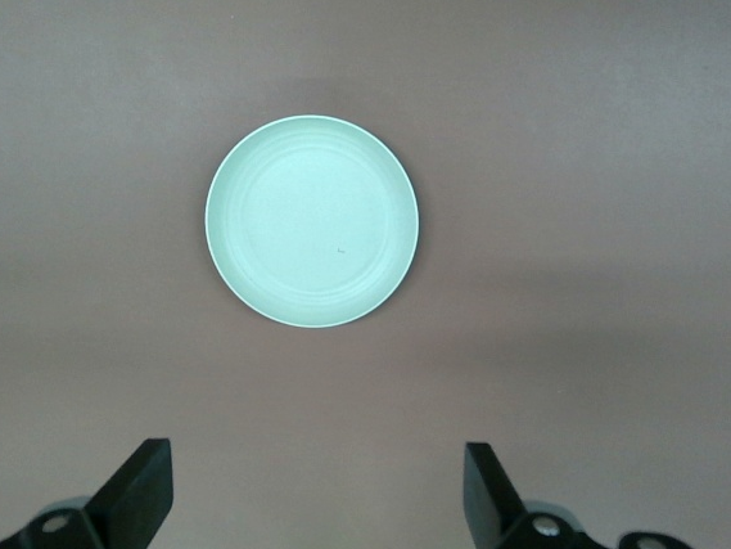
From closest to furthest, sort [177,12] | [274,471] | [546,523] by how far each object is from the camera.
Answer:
[546,523], [177,12], [274,471]

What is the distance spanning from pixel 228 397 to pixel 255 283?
5.96 inches

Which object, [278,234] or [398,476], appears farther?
[398,476]

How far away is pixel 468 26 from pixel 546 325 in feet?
1.110

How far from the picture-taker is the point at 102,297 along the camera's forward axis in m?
0.566

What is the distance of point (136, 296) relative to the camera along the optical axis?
566 millimetres

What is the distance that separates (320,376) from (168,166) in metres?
0.292

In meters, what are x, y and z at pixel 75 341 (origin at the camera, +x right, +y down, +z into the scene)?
(-0.344, 0.079, 0.577)

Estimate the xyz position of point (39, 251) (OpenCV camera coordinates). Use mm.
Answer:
(-371, -26, 552)

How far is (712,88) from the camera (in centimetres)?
52.2

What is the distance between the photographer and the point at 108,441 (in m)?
0.607

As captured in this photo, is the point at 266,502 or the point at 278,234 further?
the point at 266,502

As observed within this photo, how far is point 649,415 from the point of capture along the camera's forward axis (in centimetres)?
60.8

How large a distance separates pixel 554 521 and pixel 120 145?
55.4 cm

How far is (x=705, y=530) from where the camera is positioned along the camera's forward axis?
640 millimetres

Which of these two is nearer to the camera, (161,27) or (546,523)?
(546,523)

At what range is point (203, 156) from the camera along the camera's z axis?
0.531 metres

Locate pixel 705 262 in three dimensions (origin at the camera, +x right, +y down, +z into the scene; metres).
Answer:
(0.385, -0.013, 0.565)

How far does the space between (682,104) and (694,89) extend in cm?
1.8

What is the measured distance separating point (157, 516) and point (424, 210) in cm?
44.8

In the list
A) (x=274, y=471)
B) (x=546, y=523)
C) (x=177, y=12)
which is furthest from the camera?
(x=274, y=471)

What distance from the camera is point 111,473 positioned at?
0.617 meters

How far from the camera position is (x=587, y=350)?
0.587 metres
